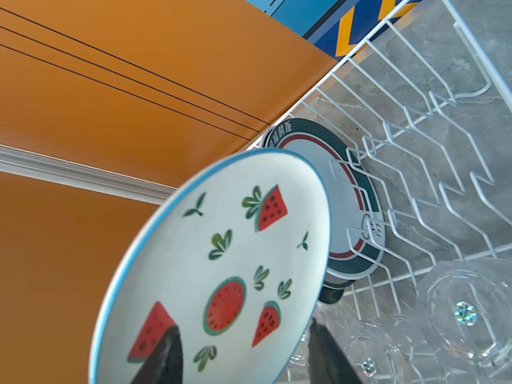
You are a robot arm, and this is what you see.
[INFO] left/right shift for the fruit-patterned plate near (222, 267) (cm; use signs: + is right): -1.3
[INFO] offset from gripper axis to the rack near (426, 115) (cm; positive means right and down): [22.0, 4.3]
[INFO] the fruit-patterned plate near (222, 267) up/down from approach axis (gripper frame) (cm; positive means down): 6.9
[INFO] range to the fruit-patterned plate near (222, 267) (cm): 21.4
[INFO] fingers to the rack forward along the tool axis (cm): 29.9
